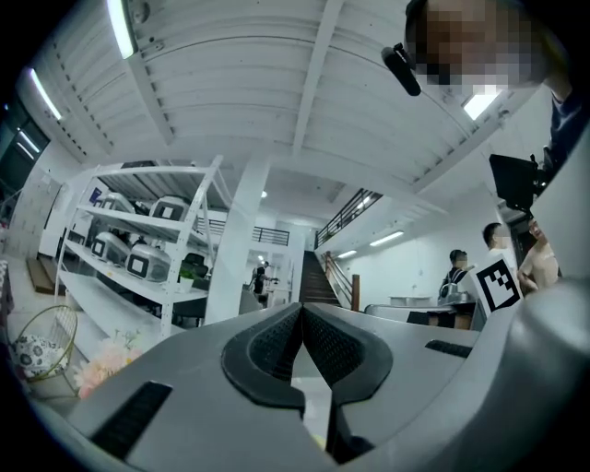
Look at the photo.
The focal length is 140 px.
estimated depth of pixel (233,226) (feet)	3.8
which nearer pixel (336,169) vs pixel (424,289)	pixel (336,169)
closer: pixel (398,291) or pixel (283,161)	pixel (283,161)
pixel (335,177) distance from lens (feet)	5.7
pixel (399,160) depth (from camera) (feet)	5.1
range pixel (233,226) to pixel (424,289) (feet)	12.3
